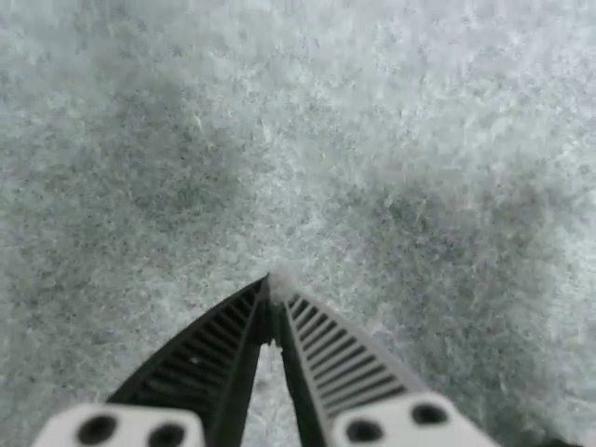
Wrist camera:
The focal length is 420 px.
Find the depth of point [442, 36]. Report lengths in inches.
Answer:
Somewhere near 9.8 inches.
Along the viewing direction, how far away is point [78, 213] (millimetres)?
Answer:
It's about 200 millimetres away.
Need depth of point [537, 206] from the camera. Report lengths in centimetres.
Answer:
It's 22.5 centimetres away.
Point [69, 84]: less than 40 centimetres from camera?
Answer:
Yes
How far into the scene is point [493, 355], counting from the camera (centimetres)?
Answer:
About 20.1 centimetres from the camera.
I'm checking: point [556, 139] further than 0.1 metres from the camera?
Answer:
Yes
